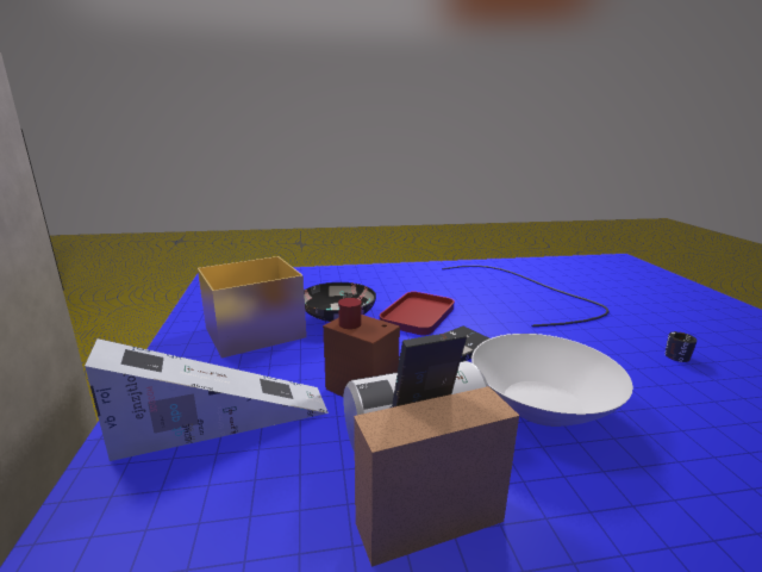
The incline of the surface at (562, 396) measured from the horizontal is 1 deg.
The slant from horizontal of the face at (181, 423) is 90 deg.
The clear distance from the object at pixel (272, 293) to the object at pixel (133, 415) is 10.3 centimetres.
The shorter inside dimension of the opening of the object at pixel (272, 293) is 9.3 centimetres.
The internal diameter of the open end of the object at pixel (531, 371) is 14.9 centimetres.
